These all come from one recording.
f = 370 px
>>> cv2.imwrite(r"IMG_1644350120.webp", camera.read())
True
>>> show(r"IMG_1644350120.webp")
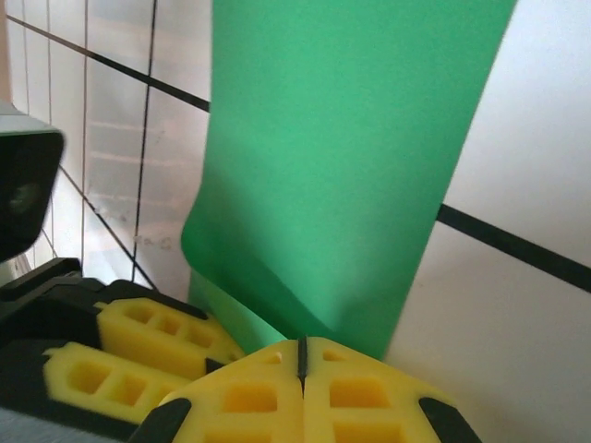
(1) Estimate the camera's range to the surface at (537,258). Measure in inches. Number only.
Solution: 2.6
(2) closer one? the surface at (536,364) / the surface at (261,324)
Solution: surface at (536,364)
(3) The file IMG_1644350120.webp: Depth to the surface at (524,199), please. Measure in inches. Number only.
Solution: 2.6
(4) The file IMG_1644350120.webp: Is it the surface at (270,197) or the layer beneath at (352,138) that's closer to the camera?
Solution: layer beneath at (352,138)
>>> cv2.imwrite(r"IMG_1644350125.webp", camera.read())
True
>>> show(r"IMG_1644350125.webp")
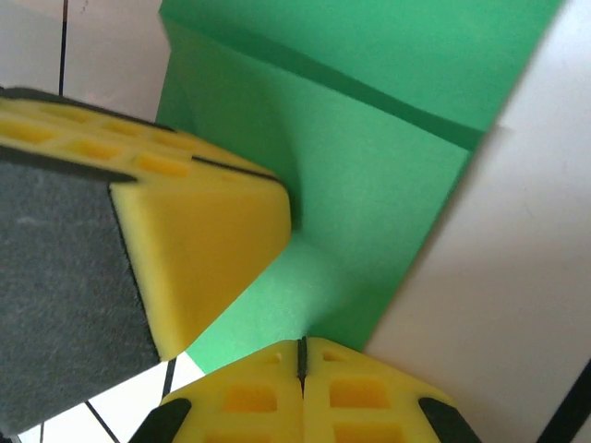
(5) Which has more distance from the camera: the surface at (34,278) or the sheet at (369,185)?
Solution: sheet at (369,185)
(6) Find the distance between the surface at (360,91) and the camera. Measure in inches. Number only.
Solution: 3.0
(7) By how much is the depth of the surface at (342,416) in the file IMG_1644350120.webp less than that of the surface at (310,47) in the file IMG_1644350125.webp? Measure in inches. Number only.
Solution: 0.9
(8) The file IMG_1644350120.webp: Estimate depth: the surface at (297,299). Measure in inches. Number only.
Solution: 4.5
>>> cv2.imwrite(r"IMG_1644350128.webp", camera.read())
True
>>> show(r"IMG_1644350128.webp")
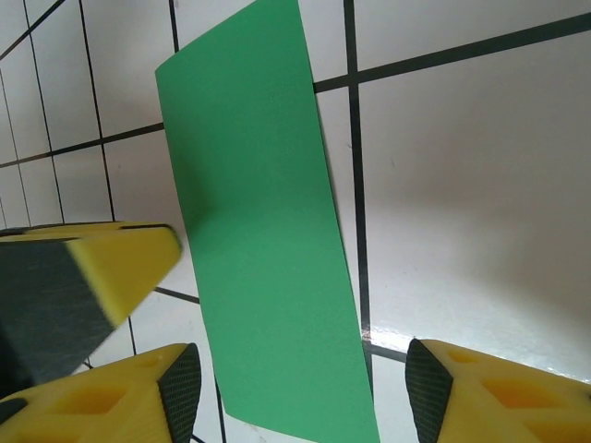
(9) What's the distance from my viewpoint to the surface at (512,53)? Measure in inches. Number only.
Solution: 3.8
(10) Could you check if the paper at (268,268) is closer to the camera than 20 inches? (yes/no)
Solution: Yes
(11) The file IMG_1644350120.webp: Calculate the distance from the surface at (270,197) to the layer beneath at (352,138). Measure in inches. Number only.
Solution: 1.4
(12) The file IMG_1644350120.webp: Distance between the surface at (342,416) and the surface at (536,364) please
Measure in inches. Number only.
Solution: 1.5
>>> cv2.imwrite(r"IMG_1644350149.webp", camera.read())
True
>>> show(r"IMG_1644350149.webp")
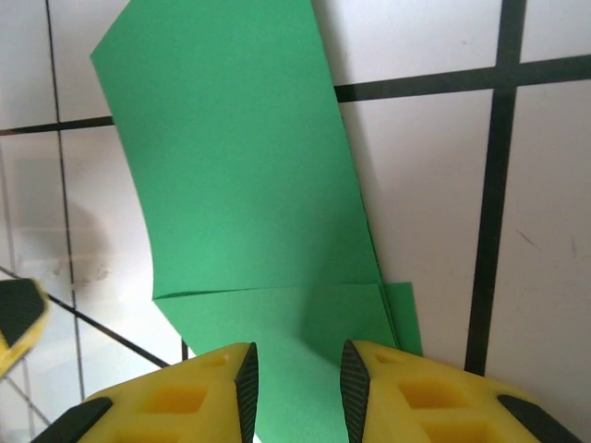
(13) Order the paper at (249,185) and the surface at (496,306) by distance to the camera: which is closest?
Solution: surface at (496,306)
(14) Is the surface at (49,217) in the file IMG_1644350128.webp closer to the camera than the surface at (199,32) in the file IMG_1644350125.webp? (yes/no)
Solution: No
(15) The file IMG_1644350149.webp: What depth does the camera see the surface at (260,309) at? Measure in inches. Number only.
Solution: 4.4
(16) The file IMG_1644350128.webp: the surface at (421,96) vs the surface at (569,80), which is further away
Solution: surface at (421,96)
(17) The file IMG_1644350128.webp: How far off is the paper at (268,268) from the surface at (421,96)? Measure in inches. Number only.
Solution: 3.8
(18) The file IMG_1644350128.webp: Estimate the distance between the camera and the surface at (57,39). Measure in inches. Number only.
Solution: 10.6
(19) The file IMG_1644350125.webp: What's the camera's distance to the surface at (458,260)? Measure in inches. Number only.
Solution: 2.8
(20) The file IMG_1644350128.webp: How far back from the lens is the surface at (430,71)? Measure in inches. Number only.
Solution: 4.3
